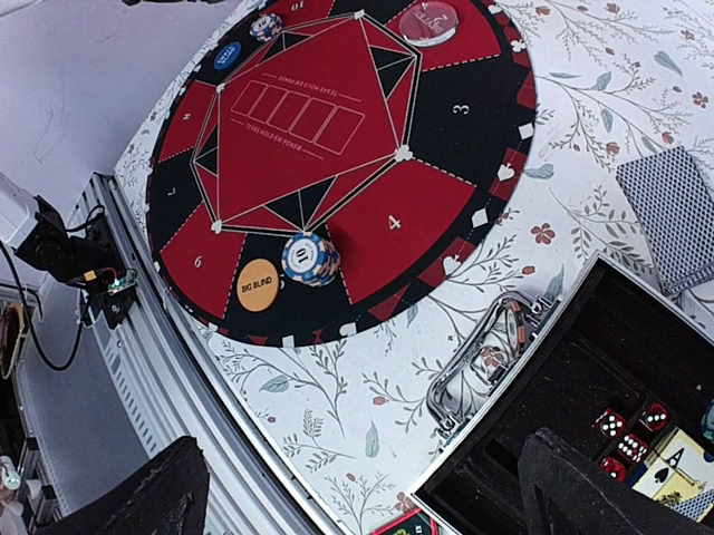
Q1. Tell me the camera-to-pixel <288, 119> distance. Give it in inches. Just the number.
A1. 14.7

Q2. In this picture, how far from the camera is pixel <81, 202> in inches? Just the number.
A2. 22.2

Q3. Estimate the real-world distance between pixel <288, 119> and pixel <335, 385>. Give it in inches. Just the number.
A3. 10.5

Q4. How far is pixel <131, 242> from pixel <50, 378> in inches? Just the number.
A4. 13.7

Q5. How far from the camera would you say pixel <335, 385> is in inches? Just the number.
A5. 11.6

